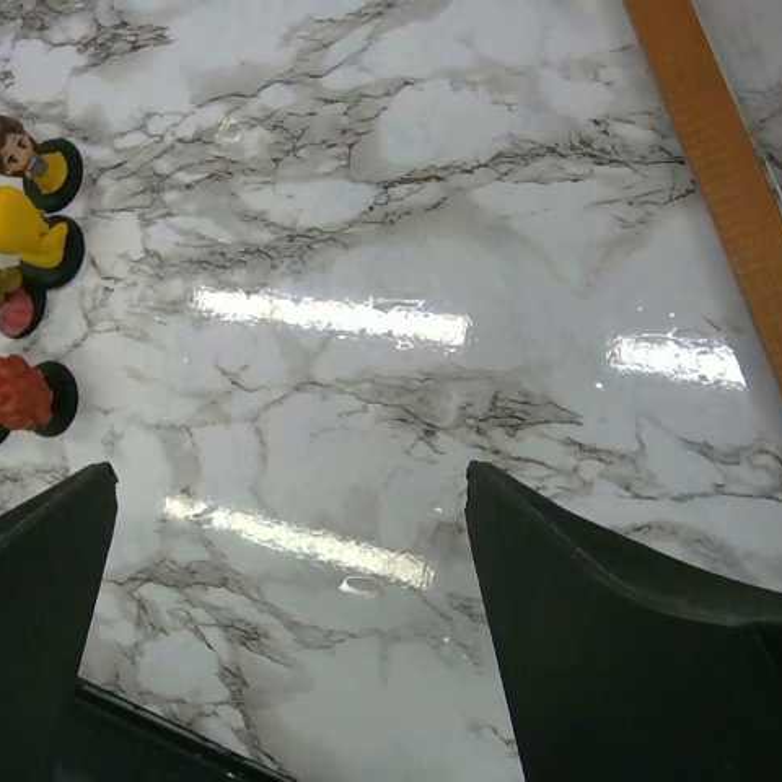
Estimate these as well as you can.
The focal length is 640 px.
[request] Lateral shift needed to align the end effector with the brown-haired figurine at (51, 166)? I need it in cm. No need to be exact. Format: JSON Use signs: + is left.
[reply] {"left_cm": 15}
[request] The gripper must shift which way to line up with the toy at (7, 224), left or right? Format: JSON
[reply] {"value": "left"}
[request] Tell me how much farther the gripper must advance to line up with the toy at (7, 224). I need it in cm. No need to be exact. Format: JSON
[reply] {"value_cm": 21}
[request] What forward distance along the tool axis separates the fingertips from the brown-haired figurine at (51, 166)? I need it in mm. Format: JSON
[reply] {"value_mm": 267}
